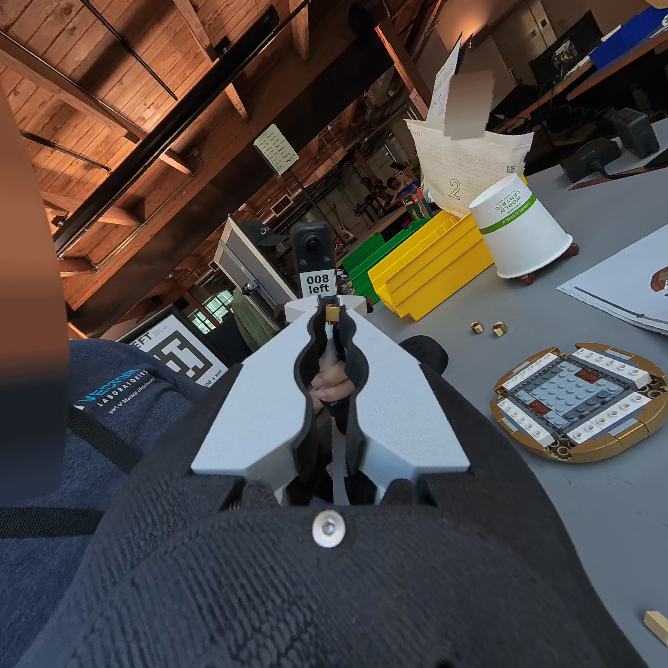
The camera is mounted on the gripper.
Input: Given 1m, is pixel (260, 257) nearer the camera than that? True or false?
Output: true
Input: Given 1.2m, is pixel (562, 117) nearer the camera than that? True or false?
Output: false
Input: Given 1.6m, is pixel (147, 156) nearer the camera than that? True or false?
Output: false
Input: Given 3m, is pixel (293, 52) nearer the camera than that? True or false?
Output: false
